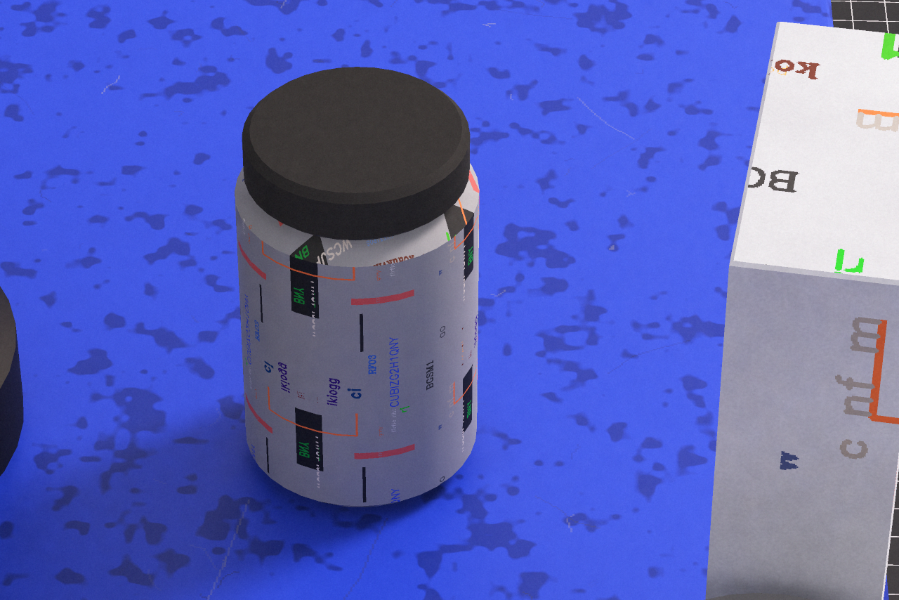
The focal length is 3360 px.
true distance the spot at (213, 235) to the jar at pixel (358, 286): 16 centimetres.
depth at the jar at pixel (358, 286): 85 centimetres.
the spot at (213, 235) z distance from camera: 100 centimetres.
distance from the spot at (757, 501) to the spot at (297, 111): 20 centimetres.
